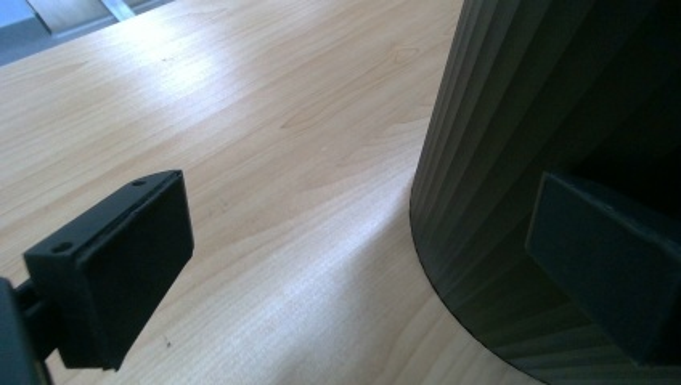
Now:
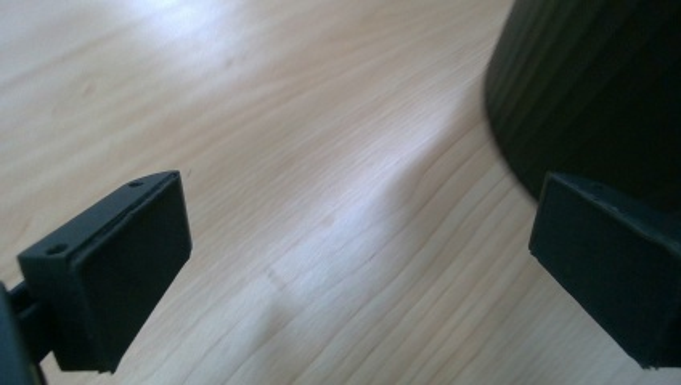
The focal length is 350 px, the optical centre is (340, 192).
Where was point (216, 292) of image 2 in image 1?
out of view
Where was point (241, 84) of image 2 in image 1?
[221, 238]
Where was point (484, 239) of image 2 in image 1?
out of view
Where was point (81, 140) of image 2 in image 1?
hidden
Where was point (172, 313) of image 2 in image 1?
out of view
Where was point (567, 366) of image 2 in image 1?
out of view
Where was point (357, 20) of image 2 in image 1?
[331, 163]
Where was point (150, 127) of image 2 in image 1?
hidden
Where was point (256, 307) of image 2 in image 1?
out of view
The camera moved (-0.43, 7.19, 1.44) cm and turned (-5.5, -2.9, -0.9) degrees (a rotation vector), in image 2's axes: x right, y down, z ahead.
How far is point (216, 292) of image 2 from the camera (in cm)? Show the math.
Same point in image 1: out of view, so can't triangulate
Depth by eye ≈ 15.4 cm
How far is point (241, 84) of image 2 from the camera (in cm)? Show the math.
Same point in image 1: (221, 238)
Lens distortion: small
With the camera's turn undone = (221, 238) rotated by (5.5, 2.9, 0.9) degrees = (241, 202)
Disparity in y = 202 - 84 = 118 px
Pixels from centre = 202 - 192 = 10 px
Depth = (focal length * move down - pixels from centre * move ahead) / disparity = (350 * 7.19 - 10 * 1.44) / 118 = (2516.5 - 14.4) / 118 = 2502.1 / 118 = 21.2 cm
